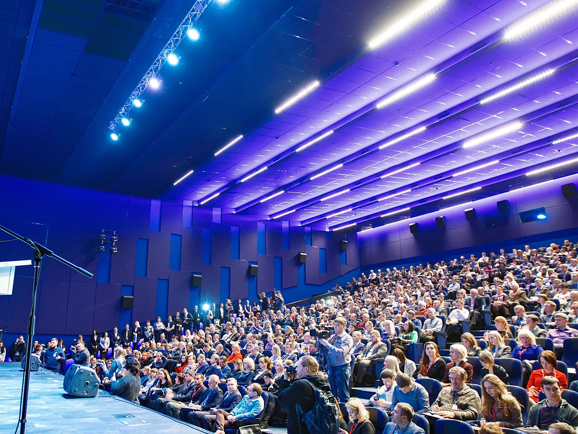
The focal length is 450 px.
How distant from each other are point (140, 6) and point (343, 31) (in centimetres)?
329

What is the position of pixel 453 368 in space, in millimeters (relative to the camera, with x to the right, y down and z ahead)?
(1629, 1517, 4584)

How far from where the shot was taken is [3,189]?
13166 mm

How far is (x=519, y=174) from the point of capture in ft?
48.7

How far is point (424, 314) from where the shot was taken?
9.30m

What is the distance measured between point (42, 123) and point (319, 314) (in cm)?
943

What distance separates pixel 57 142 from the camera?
37.1 feet

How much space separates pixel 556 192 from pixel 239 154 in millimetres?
10746

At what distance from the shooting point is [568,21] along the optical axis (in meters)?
7.66

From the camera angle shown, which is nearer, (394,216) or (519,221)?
(519,221)

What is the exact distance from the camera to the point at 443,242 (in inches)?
739

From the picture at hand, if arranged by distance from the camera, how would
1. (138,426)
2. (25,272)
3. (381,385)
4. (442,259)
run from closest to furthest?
(138,426) → (381,385) → (25,272) → (442,259)

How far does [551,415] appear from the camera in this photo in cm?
393

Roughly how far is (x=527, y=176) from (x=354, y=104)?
26.1 ft

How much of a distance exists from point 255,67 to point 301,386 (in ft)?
21.0

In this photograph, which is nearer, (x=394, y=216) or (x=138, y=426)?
(x=138, y=426)

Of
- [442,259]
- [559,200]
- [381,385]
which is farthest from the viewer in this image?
[442,259]

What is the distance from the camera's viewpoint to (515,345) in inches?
245

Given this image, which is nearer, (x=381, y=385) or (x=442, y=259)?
(x=381, y=385)

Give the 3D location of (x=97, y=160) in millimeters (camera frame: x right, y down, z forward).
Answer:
(-5521, -1617, 12501)

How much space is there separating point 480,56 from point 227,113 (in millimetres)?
5100

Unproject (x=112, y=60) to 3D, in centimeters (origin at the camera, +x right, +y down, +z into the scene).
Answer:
(-331, -292, 823)

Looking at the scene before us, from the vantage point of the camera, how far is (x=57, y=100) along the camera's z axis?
367 inches
